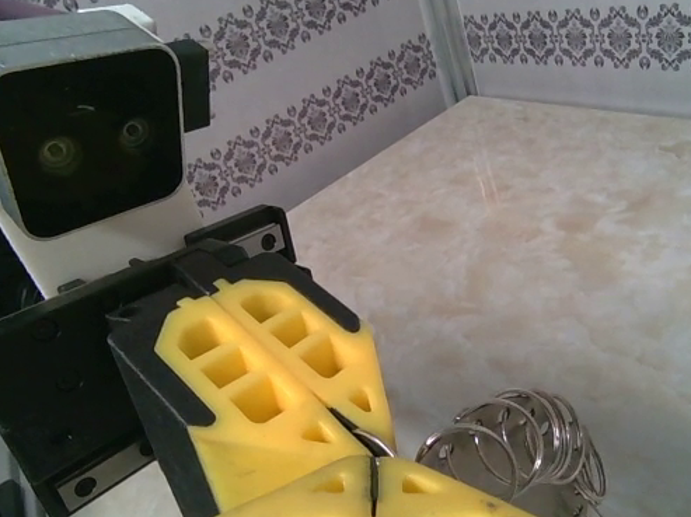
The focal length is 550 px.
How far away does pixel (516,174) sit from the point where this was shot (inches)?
23.8 inches
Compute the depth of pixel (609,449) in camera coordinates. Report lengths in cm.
31.4 centimetres
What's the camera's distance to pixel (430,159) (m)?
0.715 metres
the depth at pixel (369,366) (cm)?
12.9 centimetres
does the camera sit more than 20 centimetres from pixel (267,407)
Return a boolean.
False
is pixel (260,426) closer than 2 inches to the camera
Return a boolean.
False
